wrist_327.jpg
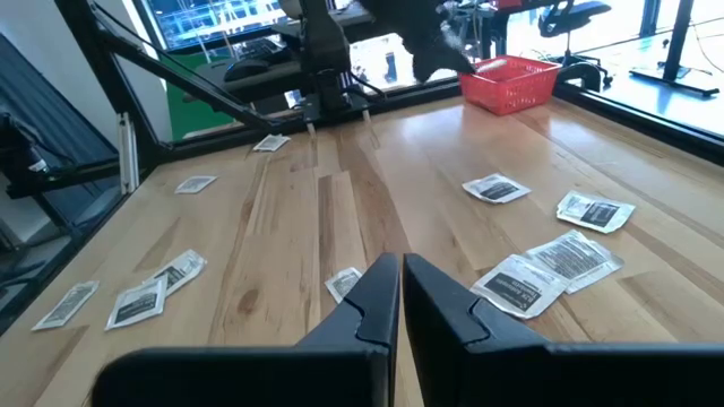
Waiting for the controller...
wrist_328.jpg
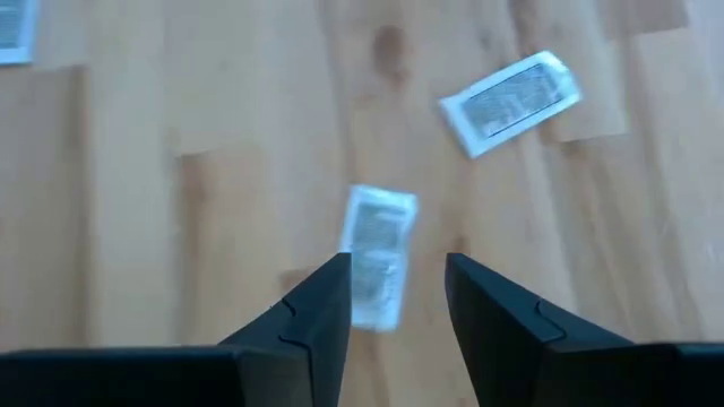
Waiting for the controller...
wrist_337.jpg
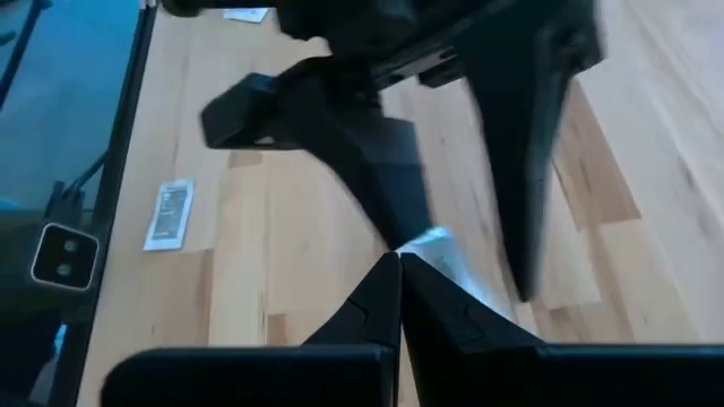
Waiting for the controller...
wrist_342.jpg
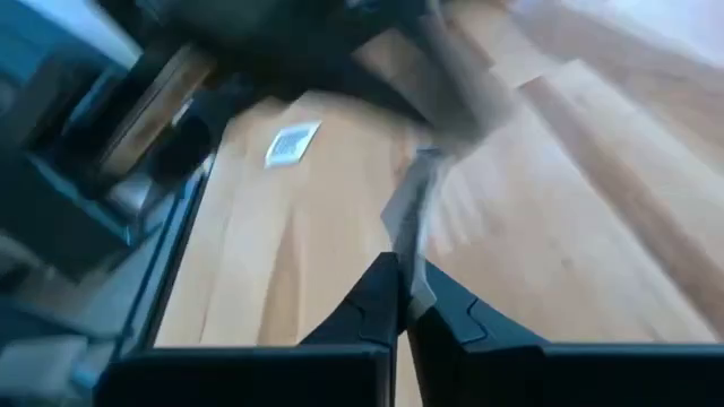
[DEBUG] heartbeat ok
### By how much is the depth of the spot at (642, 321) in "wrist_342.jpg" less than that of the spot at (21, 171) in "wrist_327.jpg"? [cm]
52.4 centimetres

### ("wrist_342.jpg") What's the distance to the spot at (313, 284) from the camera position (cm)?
23.6 centimetres

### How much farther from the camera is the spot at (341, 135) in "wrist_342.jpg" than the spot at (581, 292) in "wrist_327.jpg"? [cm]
7.2 centimetres

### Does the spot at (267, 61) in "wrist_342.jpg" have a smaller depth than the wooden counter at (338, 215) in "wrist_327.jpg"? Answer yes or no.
Yes

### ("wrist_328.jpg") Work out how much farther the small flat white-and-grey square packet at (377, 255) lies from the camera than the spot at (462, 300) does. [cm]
7.6 centimetres

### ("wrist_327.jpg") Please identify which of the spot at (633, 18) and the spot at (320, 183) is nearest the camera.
The spot at (320, 183)

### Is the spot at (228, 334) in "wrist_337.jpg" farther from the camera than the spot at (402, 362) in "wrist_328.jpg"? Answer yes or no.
Yes

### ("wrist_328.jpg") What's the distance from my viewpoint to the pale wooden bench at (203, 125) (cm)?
18.0 centimetres

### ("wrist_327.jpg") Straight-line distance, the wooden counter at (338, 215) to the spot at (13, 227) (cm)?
312.8 centimetres

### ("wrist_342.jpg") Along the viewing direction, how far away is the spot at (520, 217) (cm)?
19.5 centimetres

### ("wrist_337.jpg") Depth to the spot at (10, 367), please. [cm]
26.4 centimetres

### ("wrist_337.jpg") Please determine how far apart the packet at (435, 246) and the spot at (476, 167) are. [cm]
16.5 centimetres

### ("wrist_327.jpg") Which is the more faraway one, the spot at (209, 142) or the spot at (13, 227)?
The spot at (13, 227)

